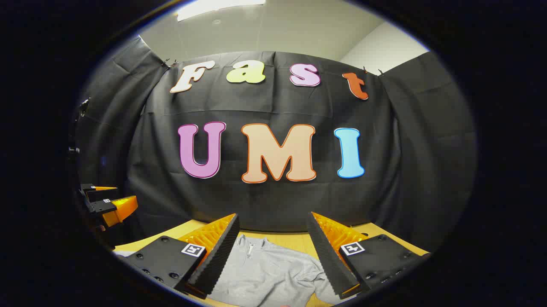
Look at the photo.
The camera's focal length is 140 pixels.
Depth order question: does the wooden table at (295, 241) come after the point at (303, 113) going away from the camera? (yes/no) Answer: No
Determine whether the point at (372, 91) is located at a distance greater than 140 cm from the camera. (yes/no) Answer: No
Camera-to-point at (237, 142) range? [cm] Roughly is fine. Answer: 64 cm
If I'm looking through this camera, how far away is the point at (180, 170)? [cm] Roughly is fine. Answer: 60 cm
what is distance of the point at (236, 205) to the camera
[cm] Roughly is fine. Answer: 64 cm
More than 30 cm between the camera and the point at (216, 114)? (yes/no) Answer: Yes
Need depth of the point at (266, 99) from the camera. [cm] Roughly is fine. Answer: 67 cm
